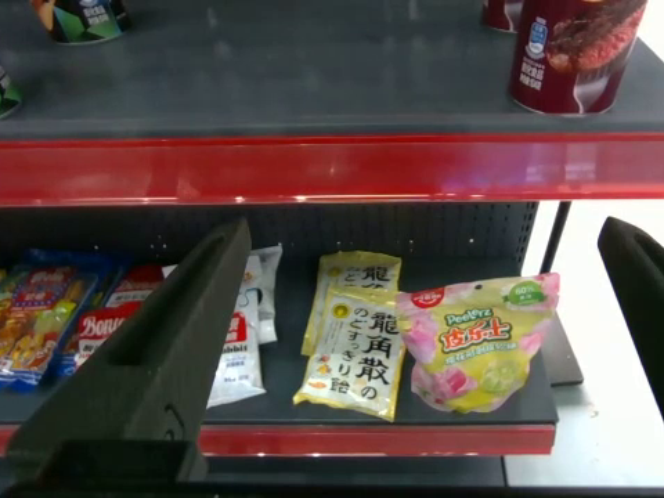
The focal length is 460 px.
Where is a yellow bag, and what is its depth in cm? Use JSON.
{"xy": [354, 345], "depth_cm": 63.6}
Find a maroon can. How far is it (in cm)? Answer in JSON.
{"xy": [576, 50], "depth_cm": 24.7}
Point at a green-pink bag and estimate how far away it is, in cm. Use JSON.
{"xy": [479, 339], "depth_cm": 52.2}
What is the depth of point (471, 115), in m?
0.273
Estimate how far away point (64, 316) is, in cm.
67.5
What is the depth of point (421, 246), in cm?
78.0
